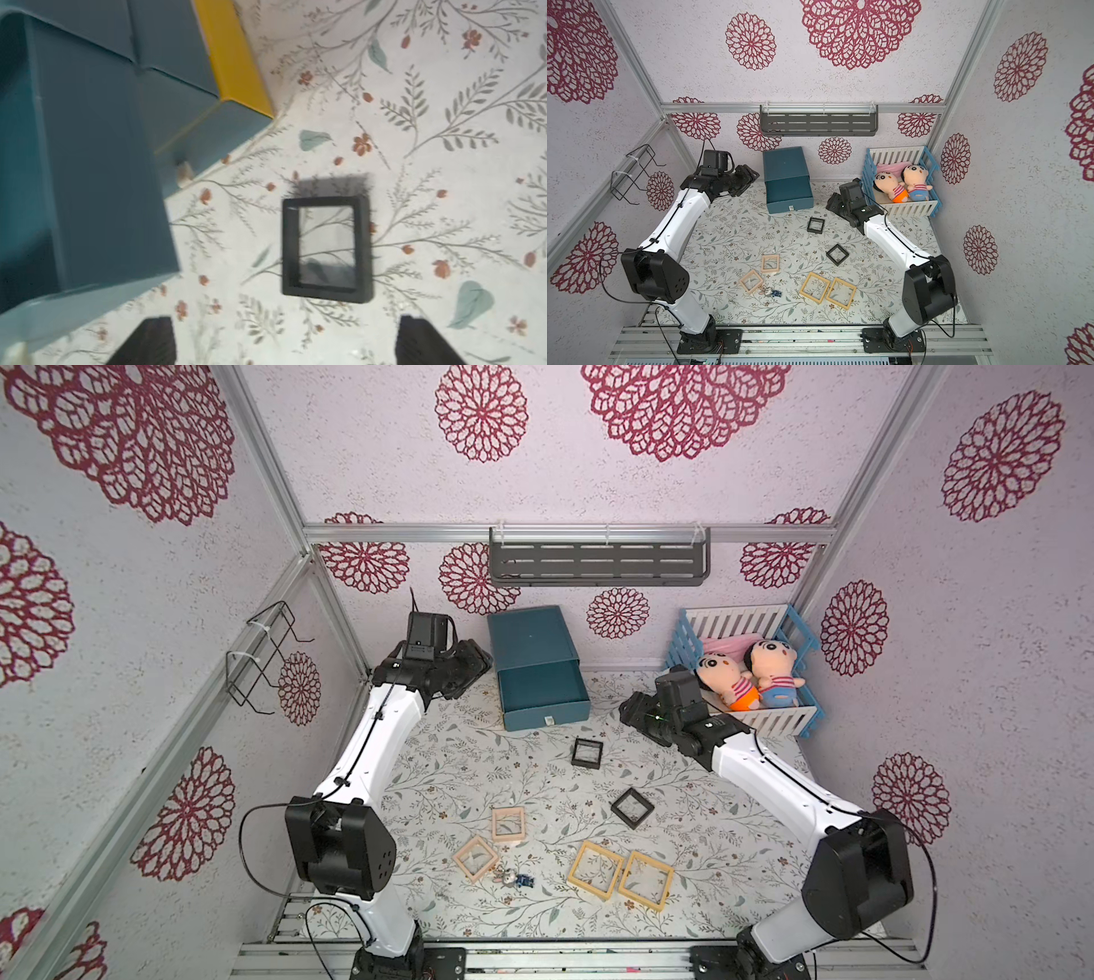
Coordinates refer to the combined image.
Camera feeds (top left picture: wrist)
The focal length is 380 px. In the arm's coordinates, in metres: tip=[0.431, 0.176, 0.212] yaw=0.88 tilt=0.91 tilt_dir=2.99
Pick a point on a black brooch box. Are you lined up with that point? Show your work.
Black brooch box: pixel (327, 246)
Where the gripper would land if lowered vertically: (447, 283)
Error right in the image ≈ -0.089 m
Error up in the image ≈ 0.021 m
Image right, in the arm's axes = (cos(yaw), sin(yaw)) = (cos(0.88), sin(0.88)) = (0.637, 0.771)
Image up, in the arm's axes = (-sin(yaw), cos(yaw)) = (-0.771, 0.637)
Move = error right × image right + error up × image up = -0.089 × (0.637, 0.771) + 0.021 × (-0.771, 0.637) = (-0.073, -0.055) m
Target = tip + move = (0.431, 0.176) + (-0.073, -0.055) = (0.358, 0.121) m
Distance to move = √((-0.073)² + (-0.055)²) = 0.091 m
Lined up (within 0.02 m)? 0.091 ≥ 0.02, so no
